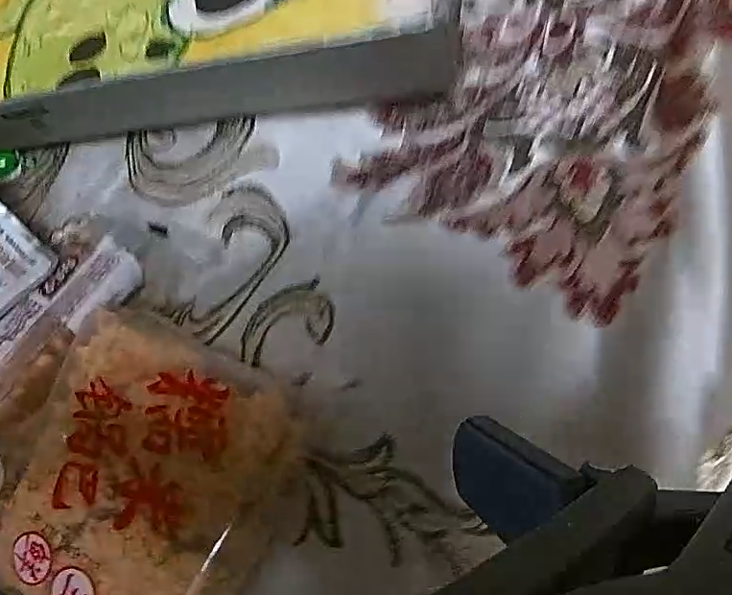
Query: How far into the scene is the spot at pixel (41, 440), counting from the camera?
A. 194mm
B. 107mm
C. 629mm
D. 349mm
Result: A. 194mm
Query: Need depth of the spot at pixel (705, 83) from the camera.
A. 299mm
B. 199mm
C. 449mm
Result: B. 199mm
Query: I need the actual distance from the spot at pixel (330, 205) to the spot at pixel (705, 83), not the on-screen one.
A. 262mm
B. 134mm
C. 68mm
Result: B. 134mm
Query: How far off is the spot at pixel (80, 388) from whoever took this picture?
A. 97mm
B. 193mm
C. 383mm
D. 760mm
Result: B. 193mm
Query: Say whether the spot at pixel (638, 388) sits closer to the lens than the spot at pixel (330, 205) does.
A. Yes
B. No
Result: A. Yes
